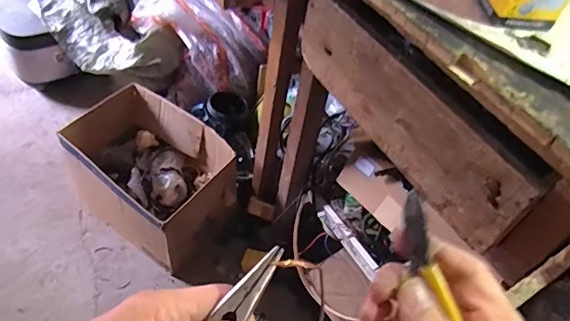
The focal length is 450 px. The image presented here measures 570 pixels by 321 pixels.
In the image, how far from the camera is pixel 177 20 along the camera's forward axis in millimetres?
1305

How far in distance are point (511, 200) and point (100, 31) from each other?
1.219 metres

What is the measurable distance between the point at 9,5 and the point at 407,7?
137.0 centimetres

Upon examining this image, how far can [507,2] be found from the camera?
452mm

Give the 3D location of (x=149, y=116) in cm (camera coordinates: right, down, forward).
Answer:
(-35.8, -11.5, 120.2)

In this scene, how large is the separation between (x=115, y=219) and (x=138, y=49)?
0.467 m

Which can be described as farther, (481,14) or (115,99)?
(115,99)

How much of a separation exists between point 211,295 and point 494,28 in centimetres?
39.6

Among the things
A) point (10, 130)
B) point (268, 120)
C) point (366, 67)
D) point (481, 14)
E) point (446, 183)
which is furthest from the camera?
point (10, 130)

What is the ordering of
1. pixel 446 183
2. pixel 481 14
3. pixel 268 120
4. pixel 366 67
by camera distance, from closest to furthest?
pixel 481 14, pixel 446 183, pixel 366 67, pixel 268 120

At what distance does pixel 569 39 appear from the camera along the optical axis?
0.471m

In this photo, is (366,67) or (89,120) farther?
(89,120)

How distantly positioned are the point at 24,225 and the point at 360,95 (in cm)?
95.8

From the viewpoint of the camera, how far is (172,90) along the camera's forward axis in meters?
1.412

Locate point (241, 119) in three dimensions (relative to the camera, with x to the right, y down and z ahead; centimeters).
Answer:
(-12.6, -11.9, 131.0)

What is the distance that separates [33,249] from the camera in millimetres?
1103

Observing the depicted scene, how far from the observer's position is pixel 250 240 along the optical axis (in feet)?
3.826

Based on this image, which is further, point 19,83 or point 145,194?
point 19,83

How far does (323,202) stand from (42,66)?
3.152 ft

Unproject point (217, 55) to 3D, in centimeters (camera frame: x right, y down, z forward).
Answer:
(-19.3, -29.9, 129.5)

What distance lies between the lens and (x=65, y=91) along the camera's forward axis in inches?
56.50

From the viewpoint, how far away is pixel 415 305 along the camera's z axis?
0.246 metres

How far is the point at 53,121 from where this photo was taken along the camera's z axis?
137.5cm
